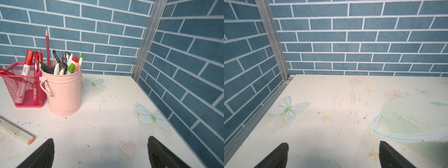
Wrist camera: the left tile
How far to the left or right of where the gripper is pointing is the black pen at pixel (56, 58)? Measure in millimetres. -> 109 millimetres left
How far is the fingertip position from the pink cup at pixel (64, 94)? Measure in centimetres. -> Roughly 15.6 centimetres
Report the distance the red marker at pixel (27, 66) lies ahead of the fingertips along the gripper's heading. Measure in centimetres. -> Roughly 19.1 centimetres
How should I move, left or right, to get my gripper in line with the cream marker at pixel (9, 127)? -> Left
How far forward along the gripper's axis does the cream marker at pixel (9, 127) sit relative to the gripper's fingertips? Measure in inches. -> Roughly 3.3 inches
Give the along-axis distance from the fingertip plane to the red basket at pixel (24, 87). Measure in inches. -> Roughly 5.9 inches
